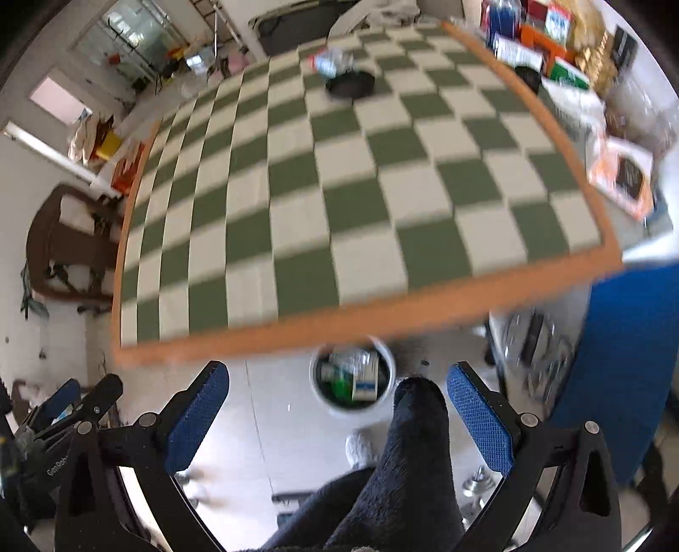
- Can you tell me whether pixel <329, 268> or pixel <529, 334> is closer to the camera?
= pixel <329, 268>
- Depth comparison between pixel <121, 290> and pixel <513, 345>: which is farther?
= pixel <513, 345>
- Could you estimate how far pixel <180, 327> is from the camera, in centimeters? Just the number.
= 34.7
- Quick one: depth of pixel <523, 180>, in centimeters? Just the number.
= 26.8
